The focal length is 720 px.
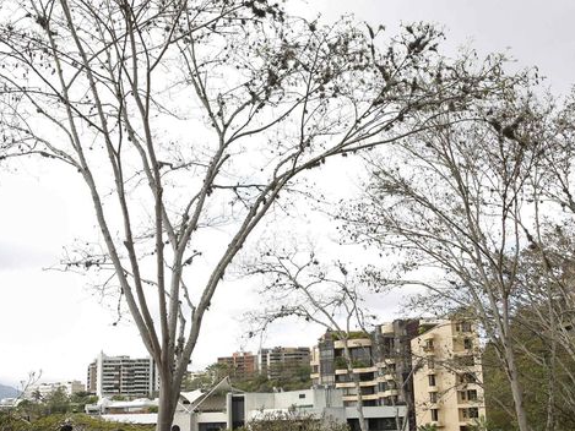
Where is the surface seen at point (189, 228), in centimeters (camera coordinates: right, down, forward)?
(-176, 23, 1281)

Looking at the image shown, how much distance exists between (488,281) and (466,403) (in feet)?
199

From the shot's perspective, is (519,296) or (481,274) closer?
(481,274)

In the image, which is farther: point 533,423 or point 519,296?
point 533,423

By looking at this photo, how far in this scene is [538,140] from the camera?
1879 centimetres

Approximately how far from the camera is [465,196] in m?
18.2

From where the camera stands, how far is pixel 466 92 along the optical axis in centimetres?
1335

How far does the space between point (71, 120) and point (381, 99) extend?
5.59m

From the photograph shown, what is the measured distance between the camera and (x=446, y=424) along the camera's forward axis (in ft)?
258

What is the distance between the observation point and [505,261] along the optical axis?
19843 millimetres

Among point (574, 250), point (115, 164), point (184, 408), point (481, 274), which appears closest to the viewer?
point (115, 164)

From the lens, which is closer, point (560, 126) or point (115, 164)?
point (115, 164)

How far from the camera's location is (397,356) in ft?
59.3

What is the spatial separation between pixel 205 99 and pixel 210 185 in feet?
5.44

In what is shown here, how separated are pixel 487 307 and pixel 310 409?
43.5 m

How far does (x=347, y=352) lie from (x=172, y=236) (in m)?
4.79

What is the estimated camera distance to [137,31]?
12333mm

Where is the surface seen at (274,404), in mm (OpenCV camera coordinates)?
(-1357, 19022, 71080)

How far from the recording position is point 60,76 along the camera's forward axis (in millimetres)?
12565

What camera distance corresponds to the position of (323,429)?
4443cm

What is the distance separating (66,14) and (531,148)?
11.9 m

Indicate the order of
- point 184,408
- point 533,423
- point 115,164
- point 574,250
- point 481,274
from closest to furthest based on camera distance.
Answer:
point 115,164
point 481,274
point 574,250
point 533,423
point 184,408

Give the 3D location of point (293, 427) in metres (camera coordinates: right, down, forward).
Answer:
(0.37, 12.96, 43.08)
